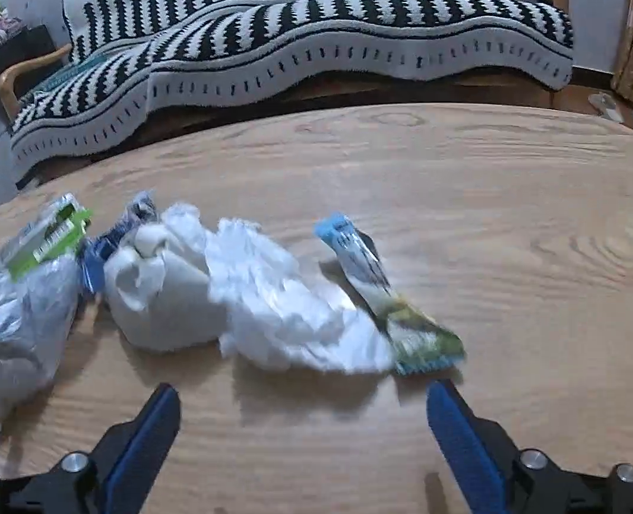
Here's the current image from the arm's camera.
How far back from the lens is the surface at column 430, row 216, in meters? roughly 0.226 meters
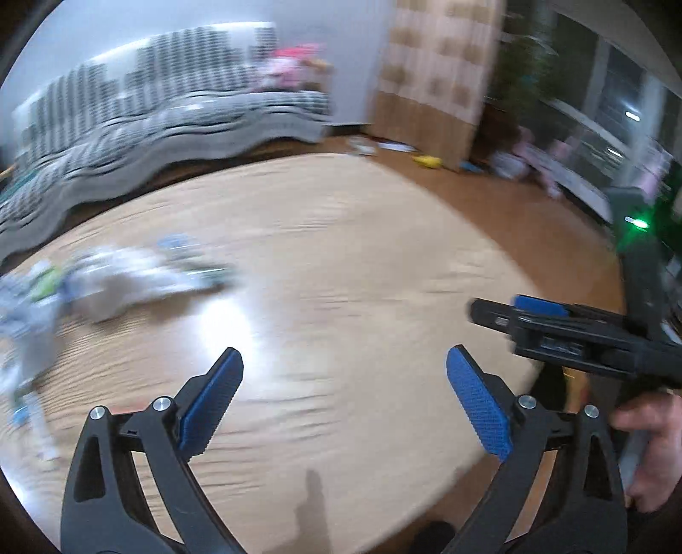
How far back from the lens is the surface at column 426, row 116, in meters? roughly 1.643 meters
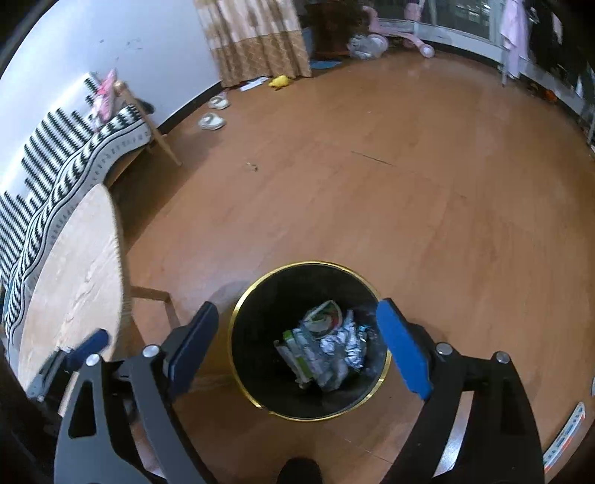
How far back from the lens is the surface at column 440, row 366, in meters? roughly 0.064 meters
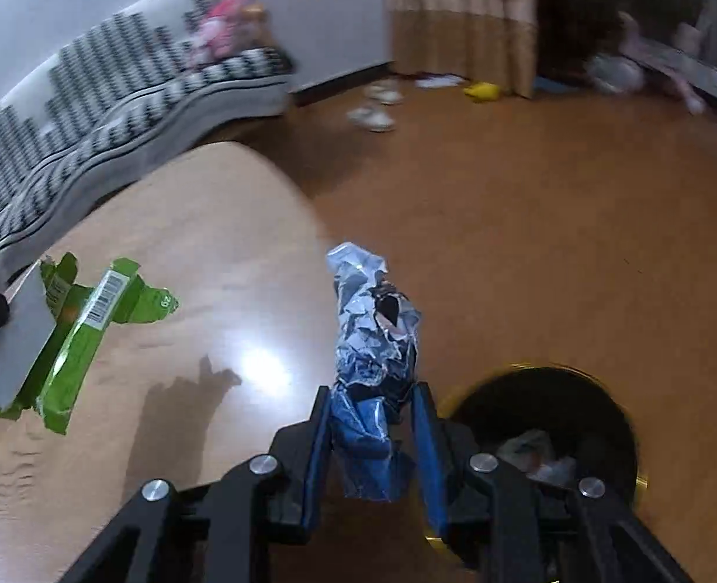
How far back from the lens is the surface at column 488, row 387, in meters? roughly 0.360 meters
